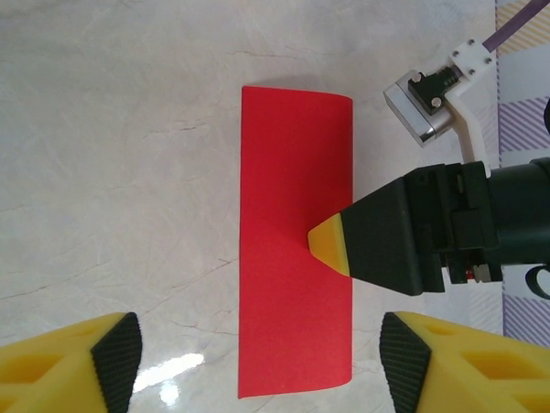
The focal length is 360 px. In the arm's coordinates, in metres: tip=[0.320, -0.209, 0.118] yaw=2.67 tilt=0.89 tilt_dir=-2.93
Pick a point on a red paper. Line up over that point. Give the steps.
Red paper: pixel (296, 133)
Spot straight below the gripper: (107, 281)
Gap right in the picture ≈ 0.125 m
Gap up in the picture ≈ 0.086 m
Picture right, in the arm's axes = (cos(yaw), sin(yaw)) = (cos(2.67), sin(2.67)) = (-0.891, 0.454)
Picture up, in the arm's axes = (-sin(yaw), cos(yaw)) = (-0.454, -0.891)
Move = gap right × picture right + gap up × picture up = 0.125 × (-0.891, 0.454) + 0.086 × (-0.454, -0.891) = (-0.150, -0.020) m
Target = tip + move = (0.320, -0.209) + (-0.150, -0.020) = (0.170, -0.229) m
Length of the move = √((-0.150)² + (-0.020)²) = 0.151 m
Lined up to begin with (within 0.02 m)? 0.151 ≥ 0.02, so no
